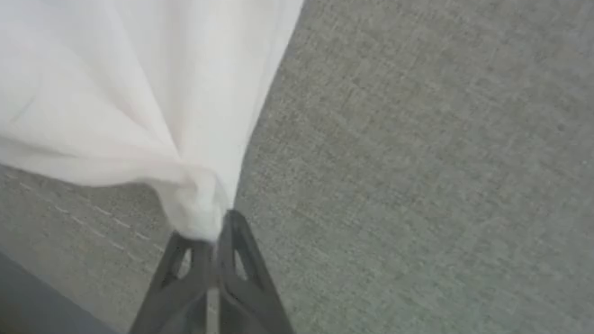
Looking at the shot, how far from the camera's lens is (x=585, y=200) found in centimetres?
11.5

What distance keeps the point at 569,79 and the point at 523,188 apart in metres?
0.029

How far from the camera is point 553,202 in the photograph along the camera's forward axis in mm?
114

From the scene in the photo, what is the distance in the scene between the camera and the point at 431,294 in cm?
11.4

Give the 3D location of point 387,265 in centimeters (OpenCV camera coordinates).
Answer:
(2.1, 2.4, 11.4)

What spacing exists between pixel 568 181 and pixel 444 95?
0.109 feet

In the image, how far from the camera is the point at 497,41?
0.118 metres

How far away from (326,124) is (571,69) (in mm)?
58

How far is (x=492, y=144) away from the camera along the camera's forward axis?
0.113 m

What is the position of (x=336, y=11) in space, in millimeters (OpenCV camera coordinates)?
(9, -38, 114)

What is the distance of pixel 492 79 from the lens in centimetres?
11.6

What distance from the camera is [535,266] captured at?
0.113 metres

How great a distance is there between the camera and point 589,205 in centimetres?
11.5

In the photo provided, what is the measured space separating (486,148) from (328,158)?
1.37 inches

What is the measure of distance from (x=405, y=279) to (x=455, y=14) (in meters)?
0.064

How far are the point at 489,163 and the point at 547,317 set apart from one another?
3.7 centimetres

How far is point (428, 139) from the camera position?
11.3cm

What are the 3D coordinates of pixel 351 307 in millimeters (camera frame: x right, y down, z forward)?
(13, 35, 116)
